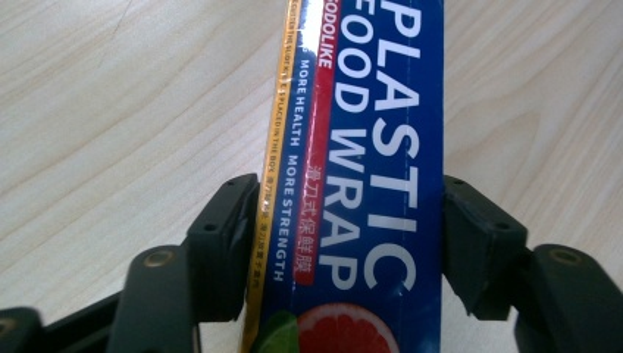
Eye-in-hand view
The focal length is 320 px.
Given the spot at 462,30 and the spot at 395,259, return the one farther from the camera. Answer: spot at 462,30
How far from the camera would you say the spot at 210,178 is? (in cm) Just the number. Answer: 13.3
What is the distance between the spot at 84,109 and the box located at 368,133, measured point to point? (in cm) Just the number. Answer: 12.1
